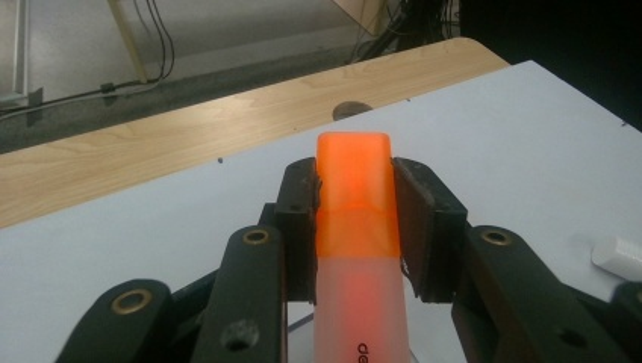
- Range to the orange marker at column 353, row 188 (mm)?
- 86 mm
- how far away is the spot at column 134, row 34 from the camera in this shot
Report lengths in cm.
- 132.6 cm
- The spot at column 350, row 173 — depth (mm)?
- 88 mm
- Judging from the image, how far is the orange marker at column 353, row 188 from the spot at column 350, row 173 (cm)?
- 0.4 cm
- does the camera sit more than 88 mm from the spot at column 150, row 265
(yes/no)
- Yes
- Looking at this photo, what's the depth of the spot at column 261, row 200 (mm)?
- 257 mm
